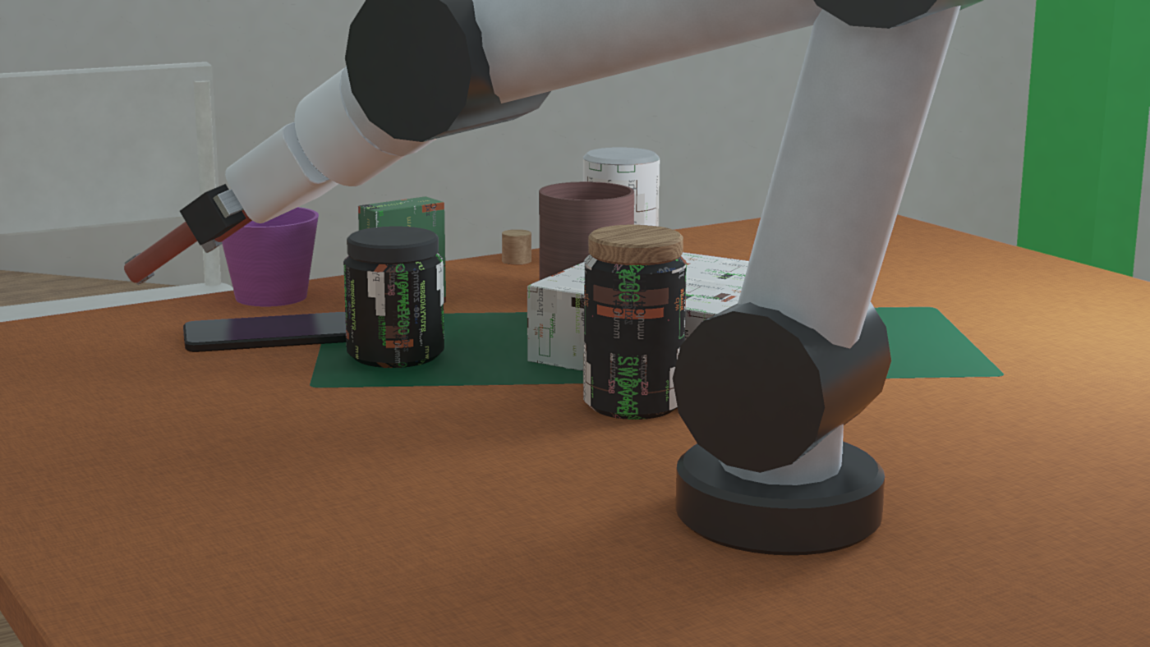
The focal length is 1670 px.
The jar at 393,296 and the cylinder at 517,246: which one is nearer to the camera?
Between the jar at 393,296 and the cylinder at 517,246, the one that comes first in depth is the jar.
From the camera, how far is the spot at pixel 1032,198, in meters?
Along the camera's viewing axis, the spot at pixel 1032,198 is 2.62 m out.
The jar at 393,296 and the spot at pixel 1032,198: distance, in meters?
The Euclidean distance from the jar at 393,296 to the spot at pixel 1032,198 measures 1.60 m.
The spot at pixel 619,443: how much farther than the spot at pixel 773,402, in meters?
Along the optical axis, the spot at pixel 619,443 is offset behind the spot at pixel 773,402 by 0.20 m.
how far the cup at 273,259 from the cylinder at 517,246
Use meters.
The cup at 273,259 and the cylinder at 517,246 sit about 0.27 m from each other.
Need to know how much deeper the cup at 273,259 is than the spot at pixel 829,423. Use meters.
The camera's distance to the cup at 273,259 is greater than its distance to the spot at pixel 829,423 by 0.52 m.
Distance of the spot at pixel 619,443 relative to the spot at pixel 829,423, in meters?
The Euclidean distance from the spot at pixel 829,423 to the spot at pixel 619,443 measures 0.23 m.
From the camera, how far is the spot at pixel 319,268, in meters?
Looking through the camera, the spot at pixel 319,268 is about 4.61 m away.
